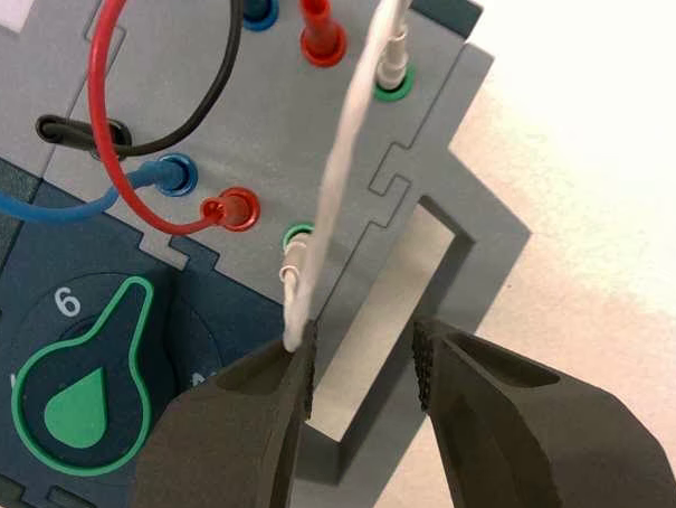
How much distance separates the camera from the spot at (377, 234) in cm? Just the number. 14.5
The spot at (607, 257) — depth in cm? Just the number. 23.6
Am I right that the spot at (529, 429) is closer to the camera than the spot at (658, 120), or not? yes
Based on this photo, what's the distance between the spot at (583, 158) and the spot at (278, 359) in cm? Just the number. 19.6
